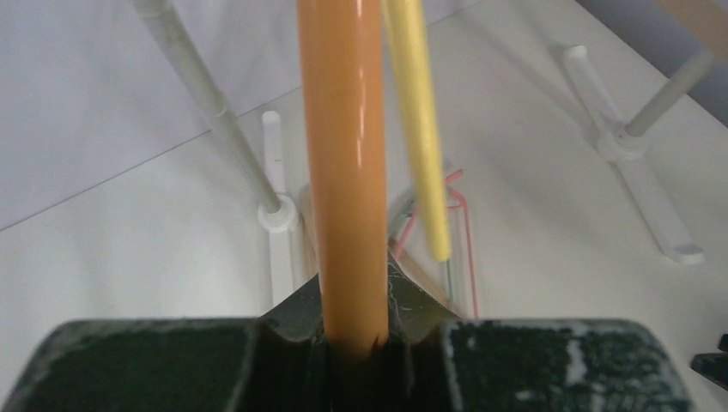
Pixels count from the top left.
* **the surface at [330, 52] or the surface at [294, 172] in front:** The surface at [330, 52].
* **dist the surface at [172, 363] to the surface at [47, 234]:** 75.7 centimeters.
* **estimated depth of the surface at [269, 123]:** 61.5 centimeters.
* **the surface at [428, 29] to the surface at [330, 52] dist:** 70.5 centimeters.
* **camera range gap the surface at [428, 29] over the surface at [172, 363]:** 64.3 centimeters.
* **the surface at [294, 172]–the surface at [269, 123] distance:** 10.2 centimeters.
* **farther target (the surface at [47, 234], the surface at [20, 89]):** The surface at [47, 234].
